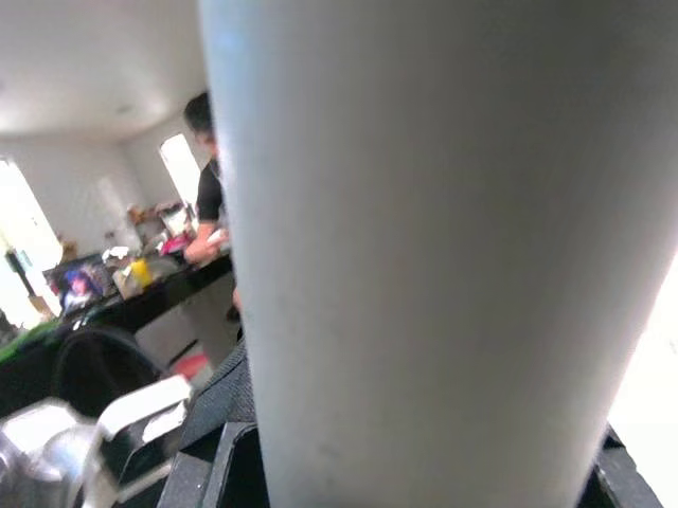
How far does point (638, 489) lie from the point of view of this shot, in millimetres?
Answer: 61 millimetres
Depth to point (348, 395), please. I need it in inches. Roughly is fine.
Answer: 2 inches
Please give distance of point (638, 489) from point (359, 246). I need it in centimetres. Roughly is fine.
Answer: 6 centimetres
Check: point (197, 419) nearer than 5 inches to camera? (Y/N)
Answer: Y
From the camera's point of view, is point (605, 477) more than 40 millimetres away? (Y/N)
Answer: Y
